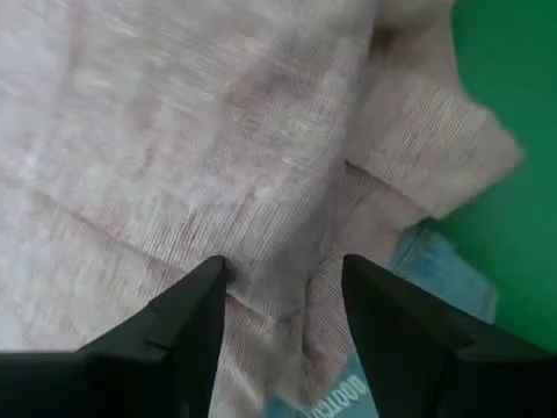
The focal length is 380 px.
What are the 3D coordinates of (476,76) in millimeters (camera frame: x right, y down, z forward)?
(95, -64, 186)

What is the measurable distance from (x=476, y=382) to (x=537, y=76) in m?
0.176

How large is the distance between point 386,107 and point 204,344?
105 mm

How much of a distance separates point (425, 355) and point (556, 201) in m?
0.154

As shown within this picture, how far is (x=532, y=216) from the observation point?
0.602 ft

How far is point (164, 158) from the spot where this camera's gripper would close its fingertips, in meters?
0.060

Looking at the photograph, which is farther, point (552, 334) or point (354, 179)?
point (552, 334)

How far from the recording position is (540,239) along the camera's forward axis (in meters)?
0.183

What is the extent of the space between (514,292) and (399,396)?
0.446ft

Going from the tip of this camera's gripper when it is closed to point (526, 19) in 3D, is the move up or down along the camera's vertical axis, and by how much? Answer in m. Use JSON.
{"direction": "up", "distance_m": 0.107}

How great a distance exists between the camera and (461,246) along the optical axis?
18.9cm

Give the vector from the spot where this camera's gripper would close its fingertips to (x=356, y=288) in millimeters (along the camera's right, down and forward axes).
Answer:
(18, 2, -9)

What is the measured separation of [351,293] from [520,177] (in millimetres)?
128

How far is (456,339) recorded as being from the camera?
0.062m

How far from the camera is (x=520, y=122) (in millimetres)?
183

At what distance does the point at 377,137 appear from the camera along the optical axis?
0.456ft

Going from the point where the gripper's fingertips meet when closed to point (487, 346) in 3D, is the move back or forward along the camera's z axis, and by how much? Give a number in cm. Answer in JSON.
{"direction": "back", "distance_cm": 5.0}

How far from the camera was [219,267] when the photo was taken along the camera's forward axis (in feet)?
0.303

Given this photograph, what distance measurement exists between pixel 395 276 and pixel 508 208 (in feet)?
0.422

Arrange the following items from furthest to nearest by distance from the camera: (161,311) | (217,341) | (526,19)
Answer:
(526,19), (217,341), (161,311)

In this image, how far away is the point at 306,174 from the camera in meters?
0.114

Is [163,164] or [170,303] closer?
[170,303]

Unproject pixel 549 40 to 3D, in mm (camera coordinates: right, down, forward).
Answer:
(124, -77, 179)

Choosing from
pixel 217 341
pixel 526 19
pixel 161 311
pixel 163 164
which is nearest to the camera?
pixel 161 311

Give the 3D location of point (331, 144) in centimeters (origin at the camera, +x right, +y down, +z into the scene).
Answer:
(1.6, -2.0, 11.5)

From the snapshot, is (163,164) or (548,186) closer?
(163,164)

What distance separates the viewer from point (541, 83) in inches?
7.11
